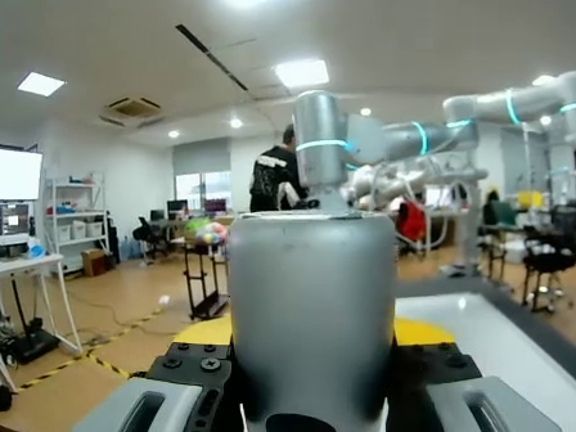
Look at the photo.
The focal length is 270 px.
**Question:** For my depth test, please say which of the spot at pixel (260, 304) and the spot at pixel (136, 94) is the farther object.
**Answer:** The spot at pixel (136, 94).

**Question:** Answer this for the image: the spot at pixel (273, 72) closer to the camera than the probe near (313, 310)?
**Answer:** No.

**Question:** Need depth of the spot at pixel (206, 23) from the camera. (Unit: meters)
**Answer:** Approx. 1.91 m.

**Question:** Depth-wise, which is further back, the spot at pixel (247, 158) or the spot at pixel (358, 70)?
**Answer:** The spot at pixel (247, 158).

